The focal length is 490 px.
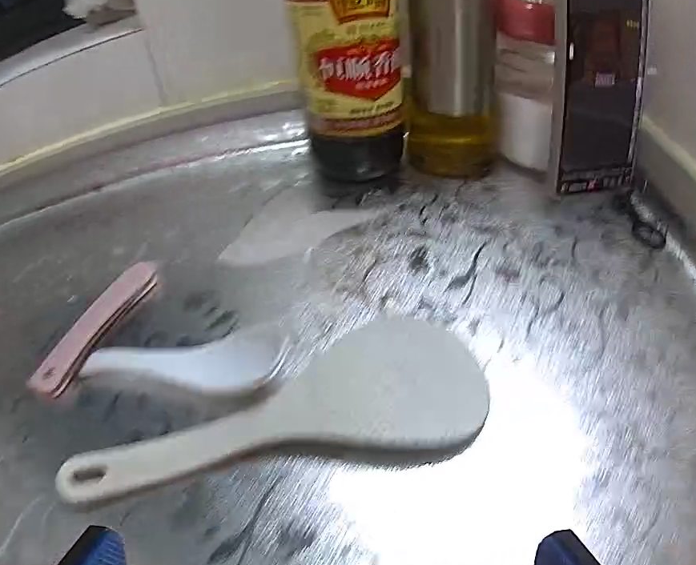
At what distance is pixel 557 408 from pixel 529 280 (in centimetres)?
8.2

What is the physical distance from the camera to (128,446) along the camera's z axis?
0.665ft

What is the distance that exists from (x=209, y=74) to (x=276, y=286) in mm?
191

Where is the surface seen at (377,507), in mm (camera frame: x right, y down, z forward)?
(12, 87, 177)

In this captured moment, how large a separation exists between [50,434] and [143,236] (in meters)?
0.153

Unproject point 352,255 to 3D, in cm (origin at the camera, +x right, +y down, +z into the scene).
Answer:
(0.2, -1.5, 28.4)

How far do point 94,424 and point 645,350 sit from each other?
0.931ft

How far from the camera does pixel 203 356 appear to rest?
0.780 feet

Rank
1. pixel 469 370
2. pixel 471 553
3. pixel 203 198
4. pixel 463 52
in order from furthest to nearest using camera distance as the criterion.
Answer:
pixel 203 198, pixel 463 52, pixel 469 370, pixel 471 553

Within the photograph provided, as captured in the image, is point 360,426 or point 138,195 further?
point 138,195

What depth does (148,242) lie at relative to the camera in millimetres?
312

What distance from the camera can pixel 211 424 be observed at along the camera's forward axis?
20.9cm

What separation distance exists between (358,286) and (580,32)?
0.206 m

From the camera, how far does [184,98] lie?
1.159ft

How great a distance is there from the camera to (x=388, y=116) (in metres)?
0.309

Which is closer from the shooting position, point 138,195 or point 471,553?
point 471,553

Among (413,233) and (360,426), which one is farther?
(413,233)

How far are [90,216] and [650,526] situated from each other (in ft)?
1.338

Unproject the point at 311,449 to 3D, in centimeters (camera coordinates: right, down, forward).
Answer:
(-1.5, 6.9, 19.8)

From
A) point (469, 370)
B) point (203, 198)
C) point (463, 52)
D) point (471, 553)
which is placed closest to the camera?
point (471, 553)

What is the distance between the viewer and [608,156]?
0.991 feet

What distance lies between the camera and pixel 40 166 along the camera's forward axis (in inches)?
13.54

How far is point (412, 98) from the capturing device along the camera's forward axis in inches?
12.60
